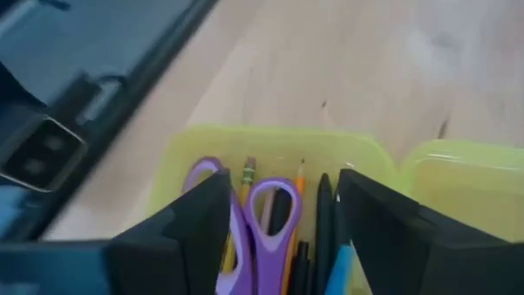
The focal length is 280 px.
(1) Tell me which way, left or right, the TCP should go for the purple-handled scissors.
Solution: left
(2) Check the wrist cam and decide if the hand goes up or down to aim at the purple-handled scissors.
Solution: down
(3) Tool tip moves 3 cm along its heading. Still short of the purple-handled scissors afterwards? (Y/N)
Solution: N
